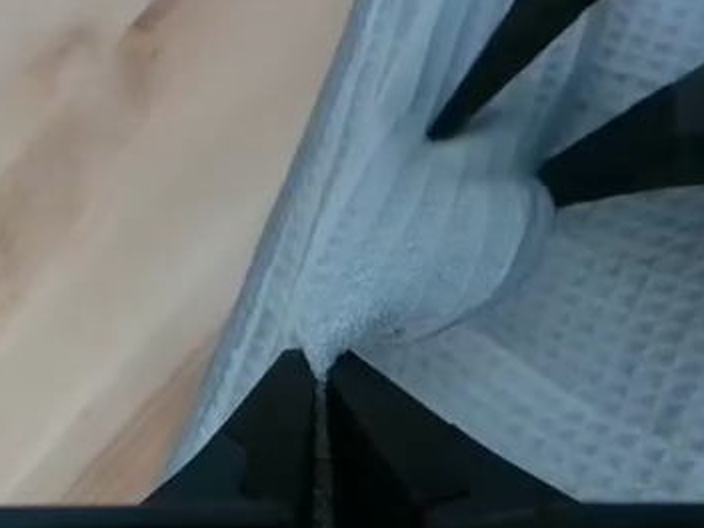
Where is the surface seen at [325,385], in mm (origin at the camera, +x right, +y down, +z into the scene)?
(-4, 17, 91)

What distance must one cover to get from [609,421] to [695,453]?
0.073 ft

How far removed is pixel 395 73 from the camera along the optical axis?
0.680 feet

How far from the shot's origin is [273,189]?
22.2cm

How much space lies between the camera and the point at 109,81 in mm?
232

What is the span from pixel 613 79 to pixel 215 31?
13.4cm

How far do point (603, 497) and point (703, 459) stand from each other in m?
0.028

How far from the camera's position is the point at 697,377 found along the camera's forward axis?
0.197 metres

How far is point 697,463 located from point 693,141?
0.088m

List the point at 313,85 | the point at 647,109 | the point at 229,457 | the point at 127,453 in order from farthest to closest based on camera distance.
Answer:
the point at 313,85, the point at 127,453, the point at 647,109, the point at 229,457

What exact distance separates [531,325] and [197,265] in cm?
10.8

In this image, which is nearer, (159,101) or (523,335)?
(523,335)

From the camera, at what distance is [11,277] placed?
0.220 metres

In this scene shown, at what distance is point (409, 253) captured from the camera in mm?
186

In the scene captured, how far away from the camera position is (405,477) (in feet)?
0.213

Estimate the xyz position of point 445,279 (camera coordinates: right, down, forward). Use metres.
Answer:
(0.025, 0.004, 0.186)

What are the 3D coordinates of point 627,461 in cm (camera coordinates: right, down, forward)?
(7.5, 5.5, 19.3)

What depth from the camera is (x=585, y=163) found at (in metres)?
0.188

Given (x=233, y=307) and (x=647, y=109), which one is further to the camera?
(x=233, y=307)

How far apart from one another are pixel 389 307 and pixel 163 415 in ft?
0.286

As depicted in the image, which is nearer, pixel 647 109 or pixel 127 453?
pixel 647 109

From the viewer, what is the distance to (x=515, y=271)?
0.201 m

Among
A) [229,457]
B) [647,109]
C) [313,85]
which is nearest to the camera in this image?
[229,457]
